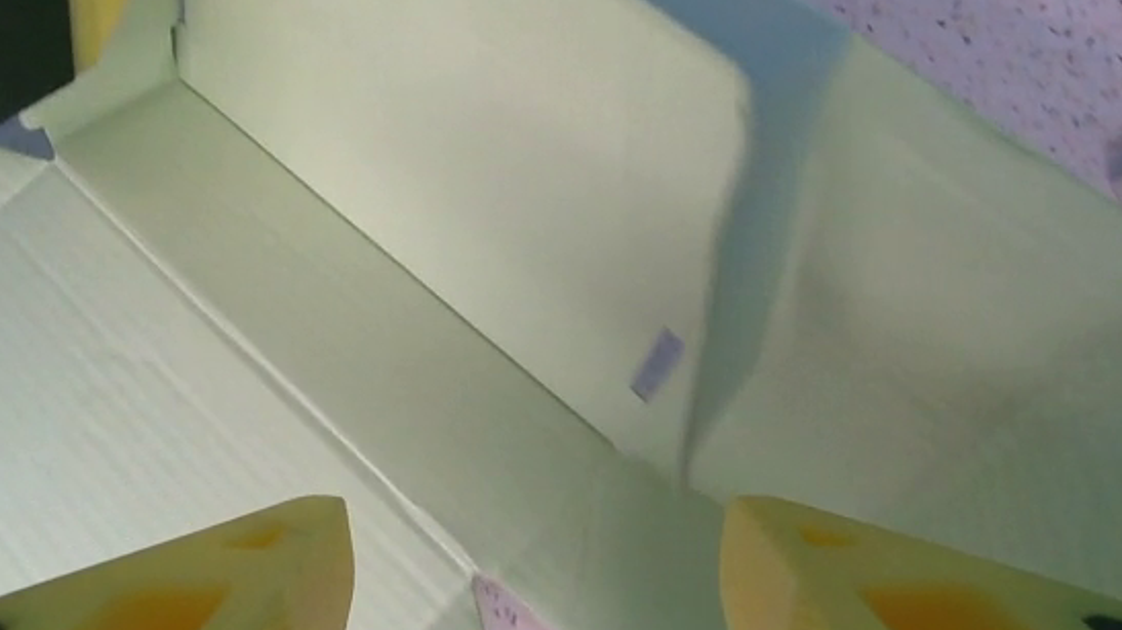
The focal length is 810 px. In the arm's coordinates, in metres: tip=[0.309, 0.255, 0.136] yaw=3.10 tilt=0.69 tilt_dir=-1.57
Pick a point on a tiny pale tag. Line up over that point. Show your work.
Tiny pale tag: at (655, 364)
Spot straight below the gripper: (546, 491)
Offset right in the picture ≈ 0.020 m
Offset up in the picture ≈ 0.024 m
Picture right, in the arm's axes = (cos(yaw), sin(yaw)) = (cos(3.10), sin(3.10)) = (-0.999, 0.042)
Picture up, in the arm's axes = (-sin(yaw), cos(yaw)) = (-0.042, -0.999)
Move = offset right × picture right + offset up × picture up = 0.020 × (-0.999, 0.042) + 0.024 × (-0.042, -0.999) = (-0.021, -0.023) m
Target = tip + move = (0.309, 0.255) + (-0.021, -0.023) = (0.288, 0.232) m
Distance to move = √((-0.021)² + (-0.023)²) = 0.031 m
Lined up before the move (within 0.02 m)? 0.031 ≥ 0.02, so no
